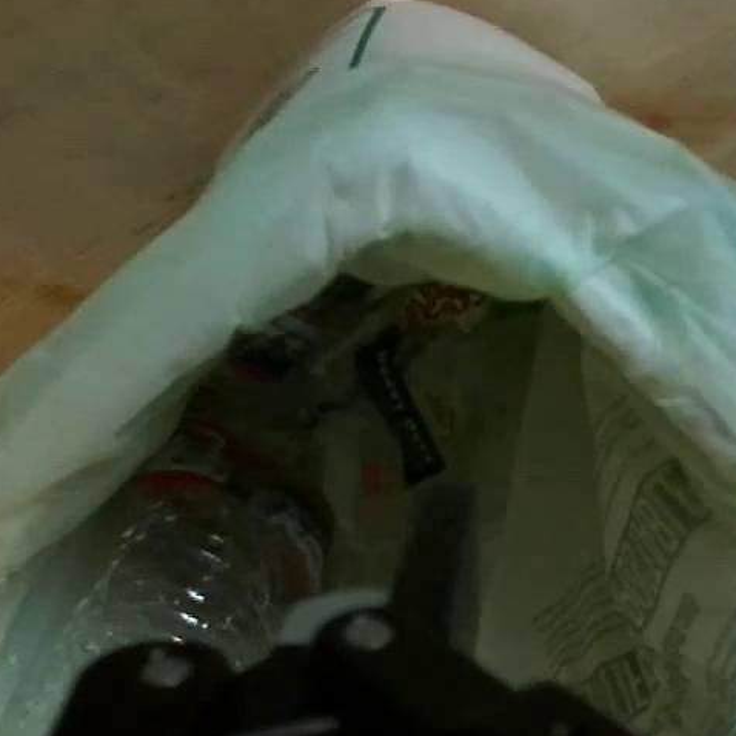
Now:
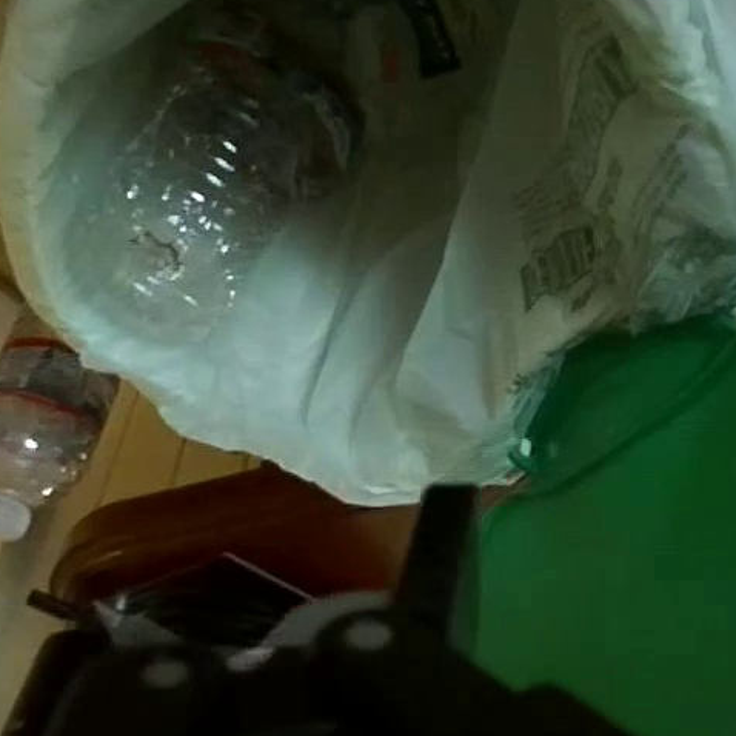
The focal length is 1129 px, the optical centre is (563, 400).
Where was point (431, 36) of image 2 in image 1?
[408, 437]
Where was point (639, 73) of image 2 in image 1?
[715, 501]
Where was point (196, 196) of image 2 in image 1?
hidden
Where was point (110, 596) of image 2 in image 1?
out of view
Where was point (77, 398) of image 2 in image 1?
out of view
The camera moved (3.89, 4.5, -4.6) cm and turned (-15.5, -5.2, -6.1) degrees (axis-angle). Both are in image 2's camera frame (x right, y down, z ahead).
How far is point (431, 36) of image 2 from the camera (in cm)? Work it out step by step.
In image 1: (408, 437)
Lens distortion: small
Corrected for the turn = (408, 437) rotated by (15.5, 5.2, 6.1) degrees = (522, 116)
Disparity in x = 522 − 431 = 91 px
Pixels from centre = 522 − 563 = -41 px
Depth = (focal length × move right − pixels from centre × move ahead) ÷ disparity = (1129 × 3.89 − (-41) × (-4.6)) ÷ 91 = (4391.81 − 188.6) ÷ 91 = 4203.21 ÷ 91 = 46.2 cm
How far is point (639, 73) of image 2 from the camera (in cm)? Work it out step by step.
In image 1: (715, 501)
Lens distortion: small
Corrected for the turn = (715, 501) rotated by (15.5, 5.2, 6.1) degrees = (828, 214)
Disparity in x = 828 − 639 = 189 px
Pixels from centre = 828 − 563 = 265 px
Depth = (focal length × move right − pixels from centre × move ahead) ÷ disparity = (1129 × 3.89 − 265 × (-4.6)) ÷ 189 = (4391.81 − (-1219)) ÷ 189 = 5610.81 ÷ 189 = 29.7 cm
